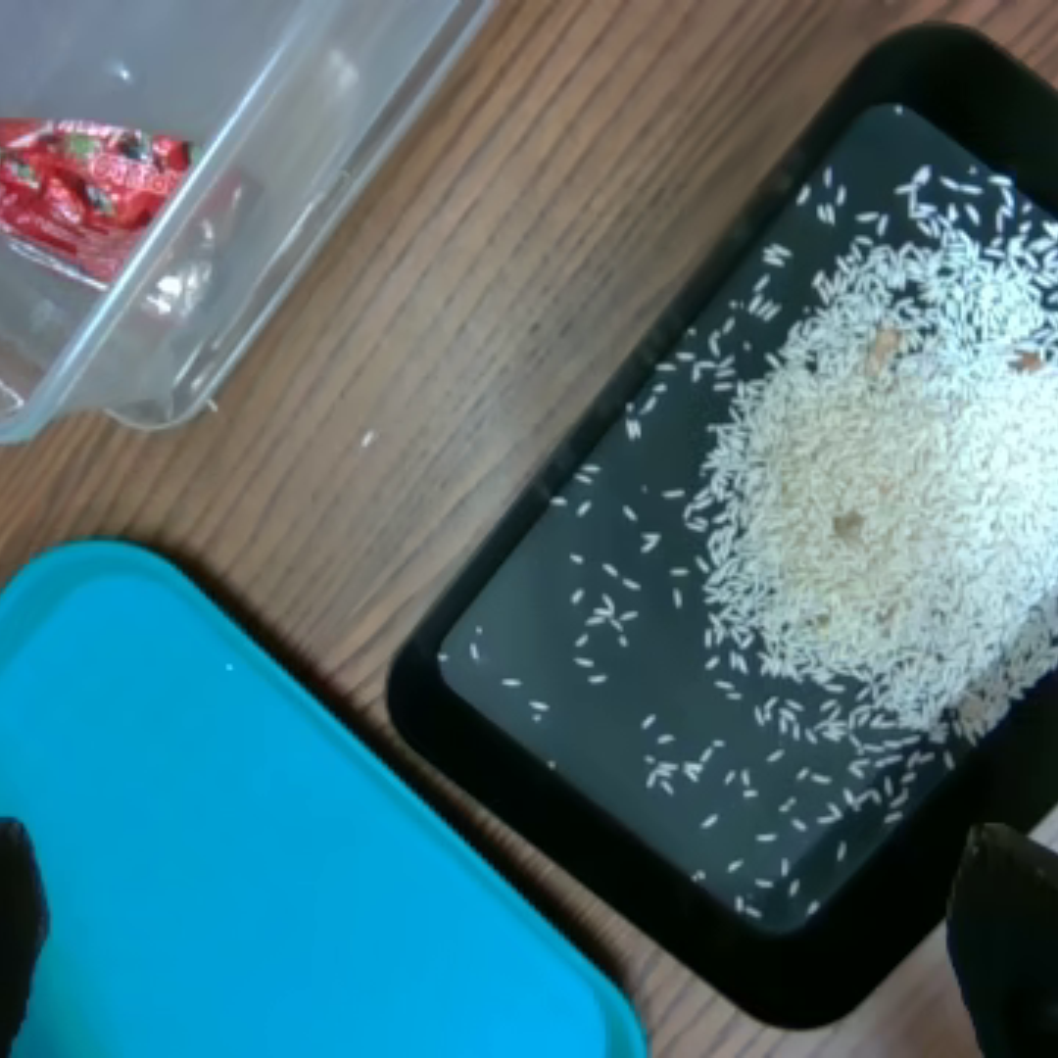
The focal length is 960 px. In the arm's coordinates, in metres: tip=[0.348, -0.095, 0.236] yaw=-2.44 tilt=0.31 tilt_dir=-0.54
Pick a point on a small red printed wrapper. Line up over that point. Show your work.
Small red printed wrapper: pixel (66, 180)
Going straight down, the gripper lands at: (565, 530)
Gap right in the picture ~ -0.169 m
Gap up in the picture ~ 0.118 m
Picture right, in the arm's axes = (cos(yaw), sin(yaw)) = (cos(-2.44), sin(-2.44)) = (-0.764, -0.645)
Picture up, in the arm's axes = (-sin(yaw), cos(yaw)) = (0.645, -0.764)
Move = gap right * picture right + gap up * picture up = -0.169 * (-0.764, -0.645) + 0.118 * (0.645, -0.764) = (0.205, 0.019) m
Goal = tip + move = (0.348, -0.095) + (0.205, 0.019) = (0.553, -0.076) m
Length of the move = sqrt(0.205**2 + 0.019**2) = 0.206 m
Lined up before moving (within 0.02 m)? 0.206 >= 0.02, so no
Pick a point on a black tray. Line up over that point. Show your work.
Black tray: pixel (797, 968)
Going straight down, the gripper lands at: (565, 530)
Gap right in the picture ~ 0.085 m
Gap up in the picture ~ -0.153 m
Picture right, in the arm's axes = (cos(yaw), sin(yaw)) = (cos(-2.44), sin(-2.44)) = (-0.764, -0.645)
Picture up, in the arm's axes = (-sin(yaw), cos(yaw)) = (0.645, -0.764)
Move = gap right * picture right + gap up * picture up = 0.085 * (-0.764, -0.645) + (-0.153) * (0.645, -0.764) = (-0.164, 0.062) m
Goal = tip + move = (0.348, -0.095) + (-0.164, 0.062) = (0.184, -0.033) m
Length of the move = sqrt((-0.164)**2 + 0.062**2) = 0.175 m
Lined up before moving (within 0.02 m)? 0.175 >= 0.02, so no
